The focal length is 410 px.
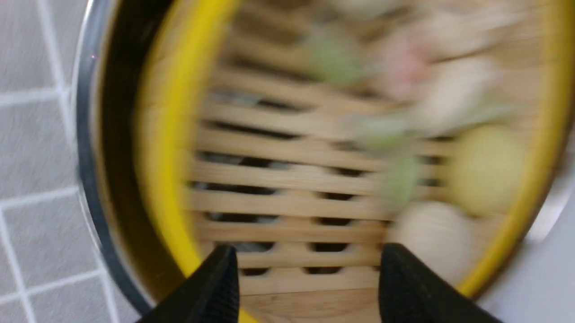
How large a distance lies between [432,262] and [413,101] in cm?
8.8

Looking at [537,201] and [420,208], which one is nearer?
[420,208]

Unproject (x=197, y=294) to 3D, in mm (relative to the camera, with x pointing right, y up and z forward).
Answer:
(-21, -27, 86)

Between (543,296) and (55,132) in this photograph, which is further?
(543,296)

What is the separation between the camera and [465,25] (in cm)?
21.3

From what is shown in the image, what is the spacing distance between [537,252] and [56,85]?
371mm

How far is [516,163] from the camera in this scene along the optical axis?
0.757 feet

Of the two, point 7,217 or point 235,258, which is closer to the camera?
point 235,258

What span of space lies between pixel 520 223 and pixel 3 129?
0.29 m

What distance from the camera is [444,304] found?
0.269 ft

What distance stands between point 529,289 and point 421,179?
21.4 cm

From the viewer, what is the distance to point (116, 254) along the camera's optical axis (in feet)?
0.54

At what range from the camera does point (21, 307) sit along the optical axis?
0.22m

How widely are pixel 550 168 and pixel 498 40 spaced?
0.08 metres

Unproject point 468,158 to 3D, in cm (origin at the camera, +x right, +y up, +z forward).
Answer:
(9.5, 0.6, 22.6)

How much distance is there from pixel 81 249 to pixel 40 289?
0.03 m

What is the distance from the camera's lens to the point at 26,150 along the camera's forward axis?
0.688 ft

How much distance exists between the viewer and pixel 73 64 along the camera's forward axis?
20.9cm

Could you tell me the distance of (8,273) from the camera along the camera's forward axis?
0.22 metres

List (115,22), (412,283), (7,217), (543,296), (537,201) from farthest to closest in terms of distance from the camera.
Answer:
(543,296), (537,201), (7,217), (115,22), (412,283)

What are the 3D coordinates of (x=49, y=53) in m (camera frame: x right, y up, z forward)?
(-0.123, 0.058, 0.204)

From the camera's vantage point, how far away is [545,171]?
9.51 inches

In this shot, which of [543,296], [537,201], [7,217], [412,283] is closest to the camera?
[412,283]
